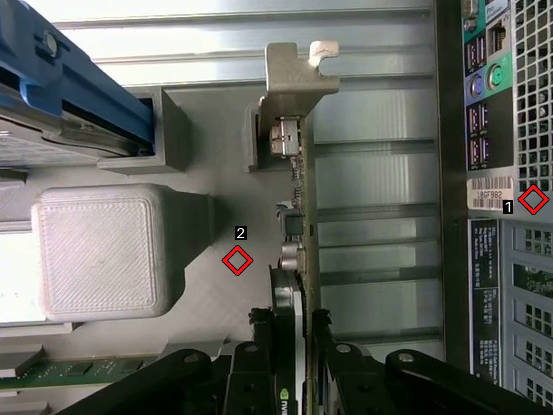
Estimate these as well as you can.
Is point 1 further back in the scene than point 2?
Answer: No.
